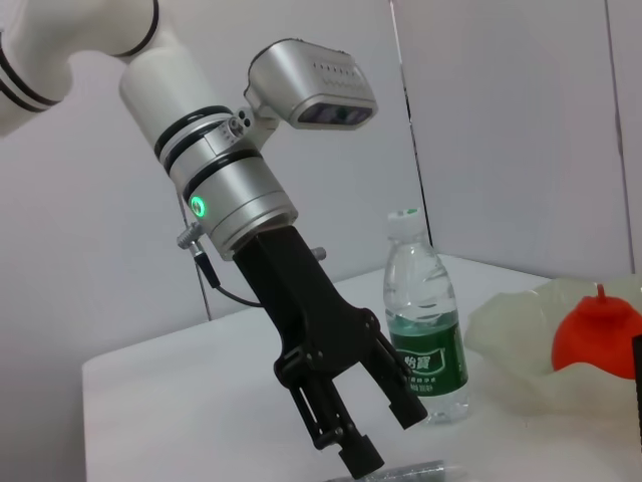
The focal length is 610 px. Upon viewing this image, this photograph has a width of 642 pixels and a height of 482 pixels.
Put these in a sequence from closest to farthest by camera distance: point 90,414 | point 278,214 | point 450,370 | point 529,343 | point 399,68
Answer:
point 278,214, point 450,370, point 529,343, point 90,414, point 399,68

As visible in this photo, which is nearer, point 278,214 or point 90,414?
point 278,214

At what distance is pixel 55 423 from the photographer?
2.881 feet

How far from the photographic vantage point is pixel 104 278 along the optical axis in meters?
0.880

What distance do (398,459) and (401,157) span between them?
639 millimetres

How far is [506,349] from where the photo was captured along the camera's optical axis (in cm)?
57.1

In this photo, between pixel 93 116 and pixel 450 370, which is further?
pixel 93 116

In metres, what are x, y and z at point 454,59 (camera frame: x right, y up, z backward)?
(0.183, 0.264, -0.884)

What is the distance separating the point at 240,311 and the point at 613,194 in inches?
21.67

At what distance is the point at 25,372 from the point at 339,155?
0.561 meters

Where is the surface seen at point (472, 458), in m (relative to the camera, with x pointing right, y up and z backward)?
(0.108, -0.160, -0.455)

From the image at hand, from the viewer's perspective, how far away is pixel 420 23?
932mm

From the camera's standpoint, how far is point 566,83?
28.28 inches

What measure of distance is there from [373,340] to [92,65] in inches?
25.67

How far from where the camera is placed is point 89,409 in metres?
0.690

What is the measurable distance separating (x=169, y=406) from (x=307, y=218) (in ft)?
1.358

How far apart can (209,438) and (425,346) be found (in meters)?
0.226

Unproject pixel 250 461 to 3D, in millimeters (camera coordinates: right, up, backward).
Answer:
(-65, -183, -512)

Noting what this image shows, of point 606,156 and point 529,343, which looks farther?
point 606,156

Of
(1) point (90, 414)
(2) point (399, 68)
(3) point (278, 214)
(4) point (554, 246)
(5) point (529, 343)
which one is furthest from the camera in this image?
(2) point (399, 68)

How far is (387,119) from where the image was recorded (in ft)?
3.300

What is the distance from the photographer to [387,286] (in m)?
0.500

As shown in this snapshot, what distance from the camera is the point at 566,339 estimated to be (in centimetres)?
51.5
